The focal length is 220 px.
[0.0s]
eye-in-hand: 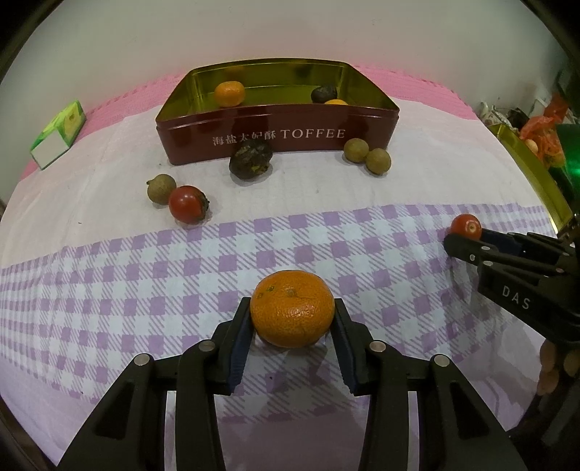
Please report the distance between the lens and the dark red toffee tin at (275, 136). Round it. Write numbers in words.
eighteen centimetres
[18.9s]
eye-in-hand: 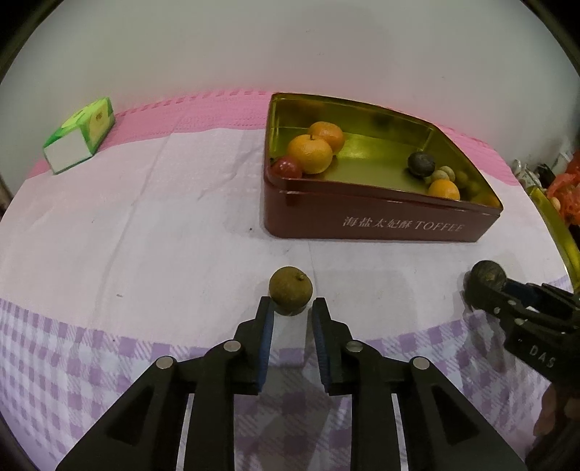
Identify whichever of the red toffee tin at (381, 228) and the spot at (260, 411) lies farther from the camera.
the red toffee tin at (381, 228)
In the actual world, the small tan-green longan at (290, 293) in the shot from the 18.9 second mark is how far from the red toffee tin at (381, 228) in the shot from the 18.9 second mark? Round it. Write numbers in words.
nine centimetres
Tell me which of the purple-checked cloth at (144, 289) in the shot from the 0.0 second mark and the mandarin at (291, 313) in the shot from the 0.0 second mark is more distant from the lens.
the purple-checked cloth
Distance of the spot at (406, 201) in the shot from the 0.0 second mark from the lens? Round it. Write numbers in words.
eighteen centimetres
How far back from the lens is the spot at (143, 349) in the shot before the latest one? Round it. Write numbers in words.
eleven centimetres
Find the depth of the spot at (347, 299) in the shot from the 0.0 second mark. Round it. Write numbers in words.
fourteen centimetres
